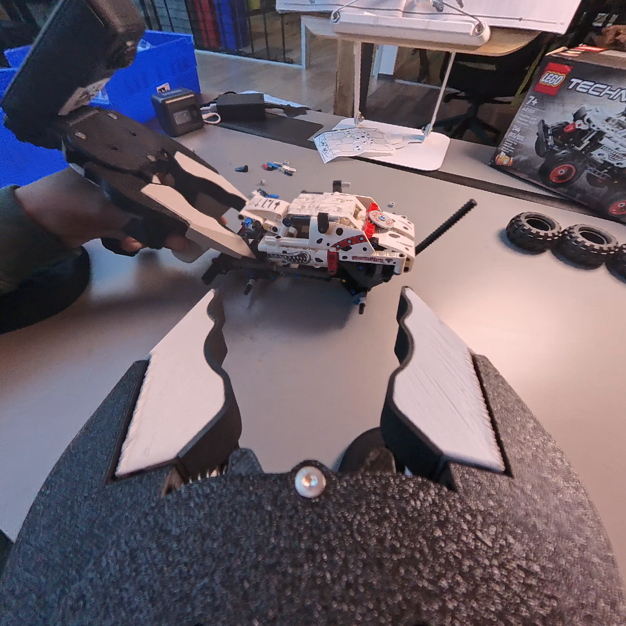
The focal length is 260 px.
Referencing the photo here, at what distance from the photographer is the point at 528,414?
69 millimetres

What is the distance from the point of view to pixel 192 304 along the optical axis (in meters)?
0.28

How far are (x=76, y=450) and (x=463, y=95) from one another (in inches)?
102.89

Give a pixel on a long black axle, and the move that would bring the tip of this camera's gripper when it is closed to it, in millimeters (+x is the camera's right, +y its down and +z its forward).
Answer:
[448,226], offset (122, -64, 84)

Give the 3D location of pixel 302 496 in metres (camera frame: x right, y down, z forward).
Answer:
(-0.002, 0.035, 0.051)

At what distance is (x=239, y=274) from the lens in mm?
300

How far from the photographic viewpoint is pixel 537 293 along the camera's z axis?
0.945ft

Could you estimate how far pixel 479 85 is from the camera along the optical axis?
170.3 centimetres

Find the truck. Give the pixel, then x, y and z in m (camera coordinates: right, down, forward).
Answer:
(338,230), at (0.021, -0.066, 0.209)

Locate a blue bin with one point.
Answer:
(156,67)

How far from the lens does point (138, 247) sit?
269mm

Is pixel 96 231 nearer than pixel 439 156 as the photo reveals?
Yes

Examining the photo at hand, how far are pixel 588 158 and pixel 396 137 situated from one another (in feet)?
0.94

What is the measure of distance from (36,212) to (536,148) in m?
0.61

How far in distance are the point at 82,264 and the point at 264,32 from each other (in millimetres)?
5218

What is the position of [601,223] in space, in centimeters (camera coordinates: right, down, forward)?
(39.8, -12.3, 36.2)

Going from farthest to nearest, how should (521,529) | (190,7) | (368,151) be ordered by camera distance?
1. (190,7)
2. (368,151)
3. (521,529)

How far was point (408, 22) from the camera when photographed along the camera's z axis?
340mm

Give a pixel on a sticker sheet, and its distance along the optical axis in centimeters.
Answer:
(352, 142), 47.5 centimeters

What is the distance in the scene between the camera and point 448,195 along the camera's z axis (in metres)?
0.40

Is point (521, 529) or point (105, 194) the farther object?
point (105, 194)
